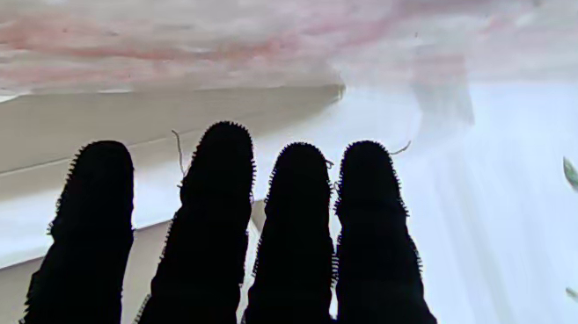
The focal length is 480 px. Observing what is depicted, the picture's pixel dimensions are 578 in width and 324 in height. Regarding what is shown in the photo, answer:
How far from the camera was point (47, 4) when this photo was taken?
0.766ft

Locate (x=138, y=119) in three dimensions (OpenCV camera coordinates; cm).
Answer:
(-14.6, -4.2, 46.0)

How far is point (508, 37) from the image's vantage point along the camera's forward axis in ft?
1.441

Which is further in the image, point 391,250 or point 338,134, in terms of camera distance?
point 338,134

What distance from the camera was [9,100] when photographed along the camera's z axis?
0.410 metres

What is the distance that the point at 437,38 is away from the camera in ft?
1.353

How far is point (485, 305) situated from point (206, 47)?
535 mm

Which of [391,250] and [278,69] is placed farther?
[278,69]

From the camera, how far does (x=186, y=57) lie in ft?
1.195

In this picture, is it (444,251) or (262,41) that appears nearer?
(262,41)

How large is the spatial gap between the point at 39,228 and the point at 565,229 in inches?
28.99

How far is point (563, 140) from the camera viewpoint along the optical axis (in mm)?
788

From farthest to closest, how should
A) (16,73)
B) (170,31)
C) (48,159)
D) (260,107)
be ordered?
1. (260,107)
2. (48,159)
3. (16,73)
4. (170,31)

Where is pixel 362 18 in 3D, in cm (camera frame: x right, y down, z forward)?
(5.0, -9.9, 32.3)

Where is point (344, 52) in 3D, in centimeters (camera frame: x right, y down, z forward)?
(4.9, -9.8, 42.0)

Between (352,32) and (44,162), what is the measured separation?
282 mm

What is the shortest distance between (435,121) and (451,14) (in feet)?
1.120

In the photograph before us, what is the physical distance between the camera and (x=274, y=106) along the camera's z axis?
54.1 cm

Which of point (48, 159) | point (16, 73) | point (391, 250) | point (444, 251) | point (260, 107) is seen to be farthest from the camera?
point (444, 251)

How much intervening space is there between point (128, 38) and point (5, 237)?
0.210 metres

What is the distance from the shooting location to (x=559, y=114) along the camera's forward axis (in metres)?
0.790

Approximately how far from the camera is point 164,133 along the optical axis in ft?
1.545

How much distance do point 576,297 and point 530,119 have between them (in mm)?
279
